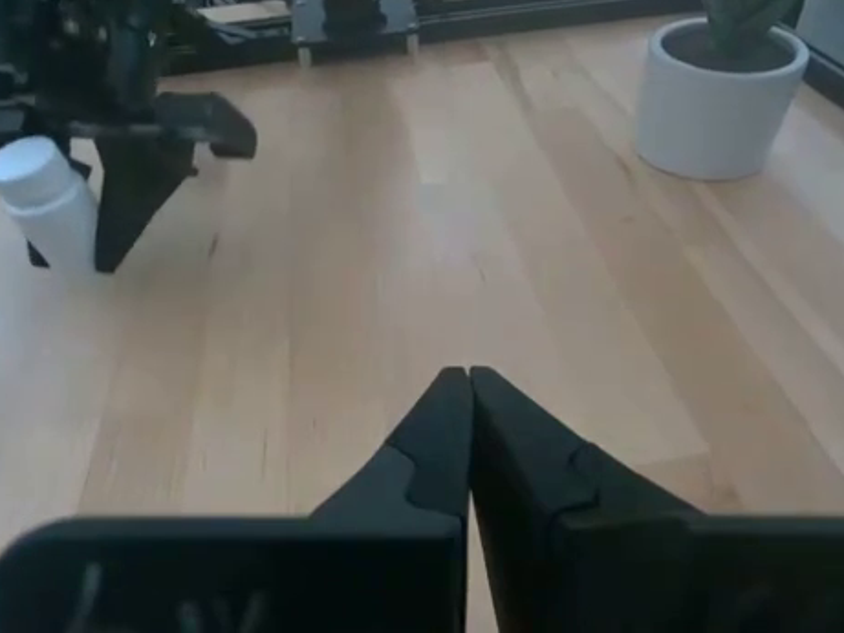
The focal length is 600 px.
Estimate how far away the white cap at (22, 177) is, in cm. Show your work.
Actual span ≈ 3.4 cm
Endpoints: (1, 195), (57, 150)
Apparent span = √((57 − 1)² + (195 − 150)²) = 72 px
Depth = focal length × actual span ÷ apparent span = 600 × 3.4 ÷ 72 = 28.3 cm
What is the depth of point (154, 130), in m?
0.325
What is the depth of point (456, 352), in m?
0.309
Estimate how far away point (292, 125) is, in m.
0.492
